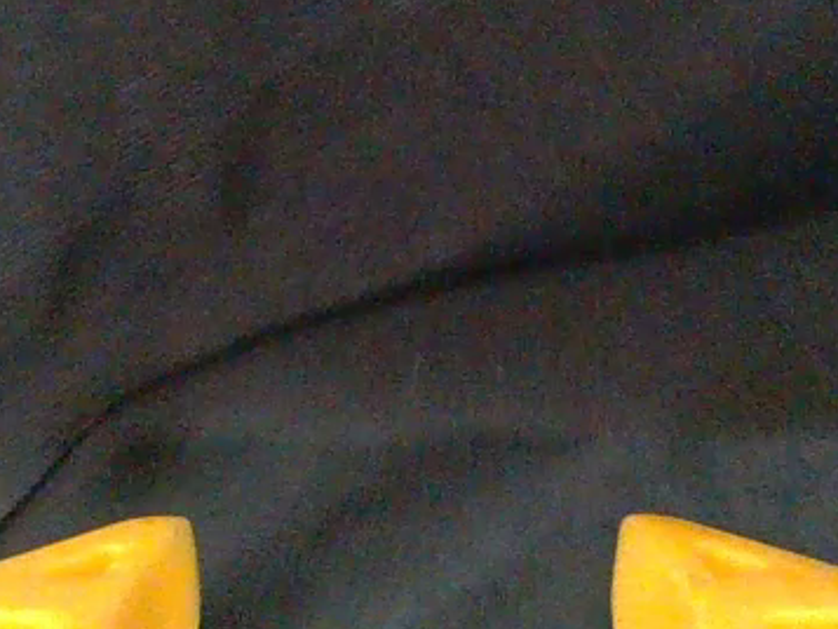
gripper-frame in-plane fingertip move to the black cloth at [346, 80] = left 0.006 meters and up 0.042 meters
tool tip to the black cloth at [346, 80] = 0.050 meters
